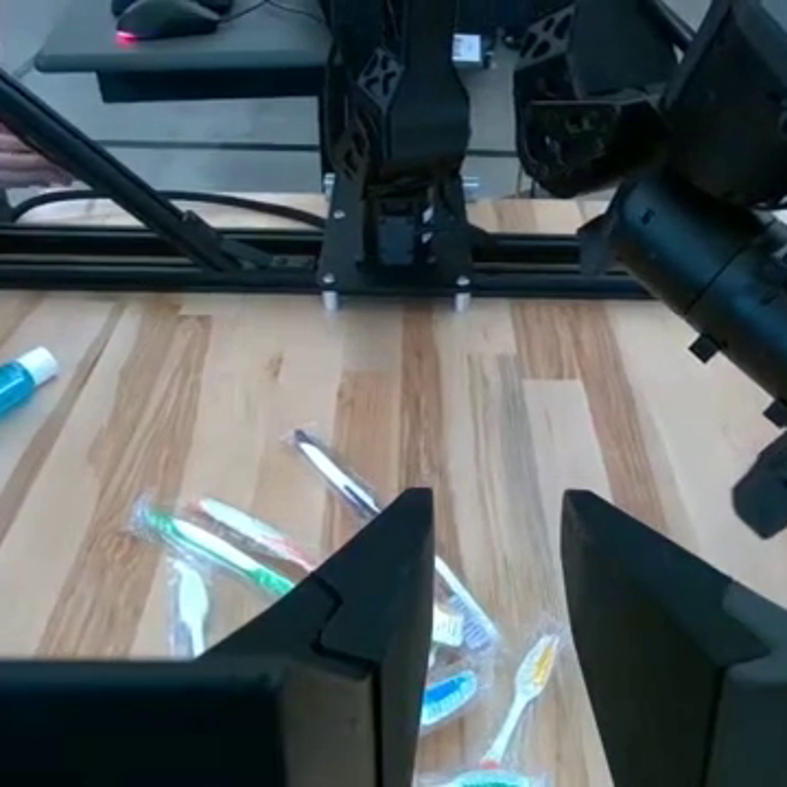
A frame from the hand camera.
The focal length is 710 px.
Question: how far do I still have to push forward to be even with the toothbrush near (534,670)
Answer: 7.2 inches

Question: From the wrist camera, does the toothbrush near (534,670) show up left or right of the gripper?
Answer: right

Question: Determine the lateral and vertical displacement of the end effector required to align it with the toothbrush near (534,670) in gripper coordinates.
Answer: right 1.6 inches / down 7.7 inches

